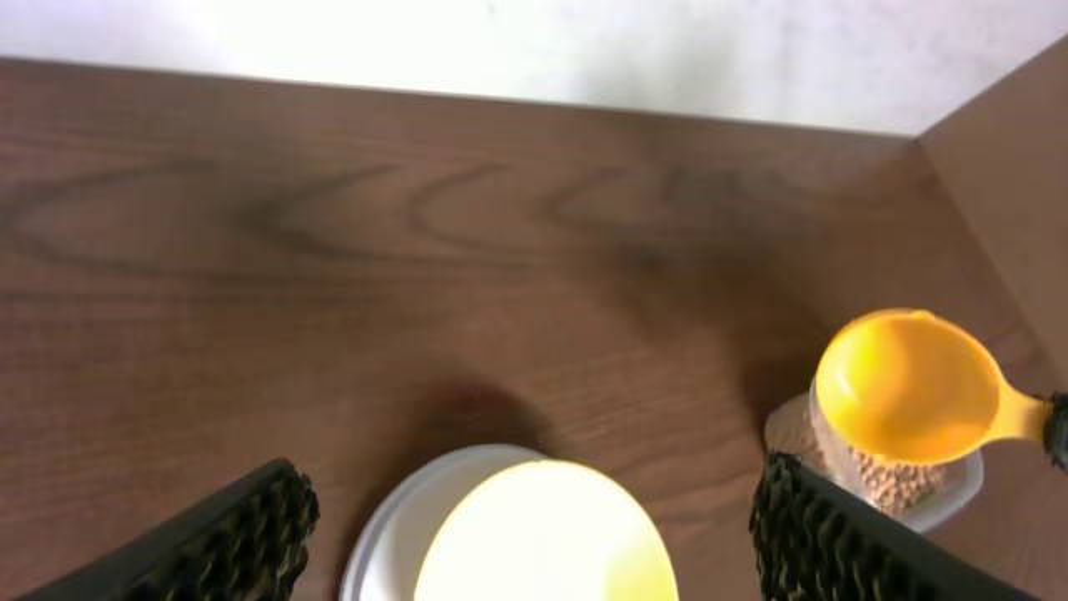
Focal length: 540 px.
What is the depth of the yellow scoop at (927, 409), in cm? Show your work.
True span: about 6.0 cm
Opposite edges: (904, 462), (964, 330)
Span in pixels = sqrt((964 - 904)^2 + (462 - 330)^2) = 145 px
Distance from the camera = focal length * true span / span in pixels = 540 * 6.0 / 145 = 22.3 cm
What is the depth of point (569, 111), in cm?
47.4
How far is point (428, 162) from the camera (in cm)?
38.0
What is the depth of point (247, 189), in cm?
31.4
